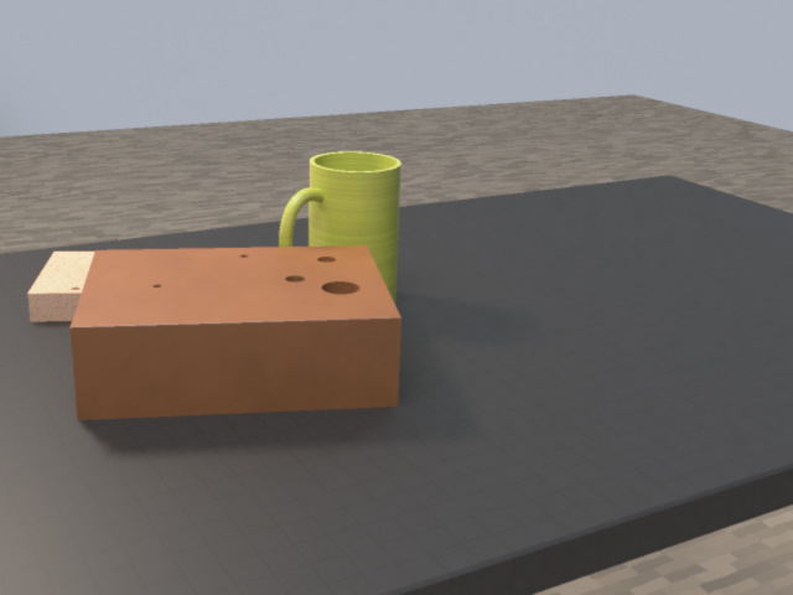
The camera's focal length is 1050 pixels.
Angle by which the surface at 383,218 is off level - 90°
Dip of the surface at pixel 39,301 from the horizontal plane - 90°
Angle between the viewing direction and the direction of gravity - 70°
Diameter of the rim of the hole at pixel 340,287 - 25 mm
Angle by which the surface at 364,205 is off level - 90°
